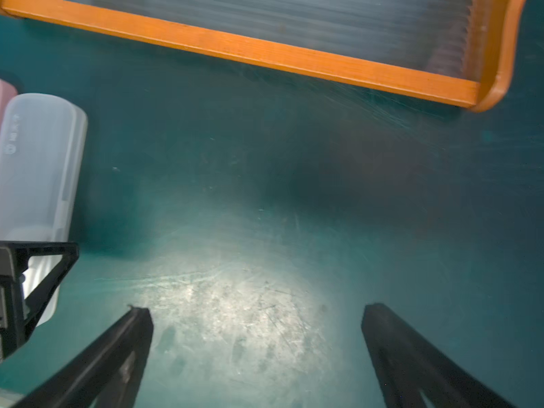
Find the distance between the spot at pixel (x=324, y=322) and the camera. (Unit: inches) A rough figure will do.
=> About 9 in.
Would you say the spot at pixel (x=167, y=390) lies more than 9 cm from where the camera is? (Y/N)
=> Y.
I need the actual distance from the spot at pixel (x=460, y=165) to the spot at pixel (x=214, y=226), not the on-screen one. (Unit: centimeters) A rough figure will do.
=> About 25 cm.
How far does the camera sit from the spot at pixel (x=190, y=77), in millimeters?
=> About 235 mm.
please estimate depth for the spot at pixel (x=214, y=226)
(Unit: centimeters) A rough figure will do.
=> About 23 cm.
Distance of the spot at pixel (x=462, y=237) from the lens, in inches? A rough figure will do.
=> About 10 in.
